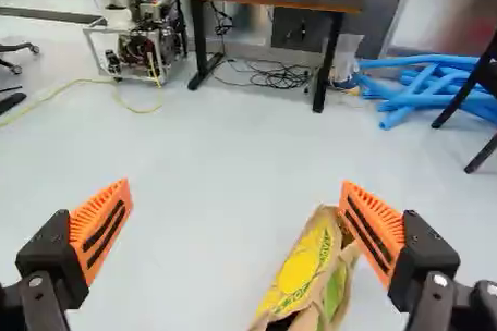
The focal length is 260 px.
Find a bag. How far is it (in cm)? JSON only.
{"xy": [302, 309], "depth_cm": 62.2}
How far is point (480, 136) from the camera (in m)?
1.47
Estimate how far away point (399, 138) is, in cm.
146.0
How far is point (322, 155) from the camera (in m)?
1.37
